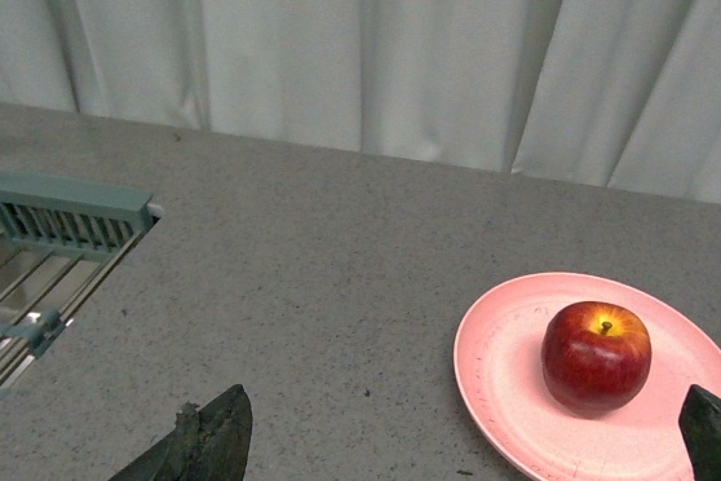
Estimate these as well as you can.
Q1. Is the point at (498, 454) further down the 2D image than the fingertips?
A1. Yes.

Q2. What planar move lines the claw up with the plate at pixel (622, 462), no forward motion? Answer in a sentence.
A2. To center the plate on the tool axis, the gripper moves 142 millimeters to the right and 214 millimeters down.

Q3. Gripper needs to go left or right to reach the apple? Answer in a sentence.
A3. The lateral correction needed for the apple is to the right.

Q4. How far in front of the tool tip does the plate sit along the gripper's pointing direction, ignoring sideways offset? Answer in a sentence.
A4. Moving straight along its axis, the tool tip reaches the level of the plate after 187 millimeters.

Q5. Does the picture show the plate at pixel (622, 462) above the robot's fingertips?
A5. No.

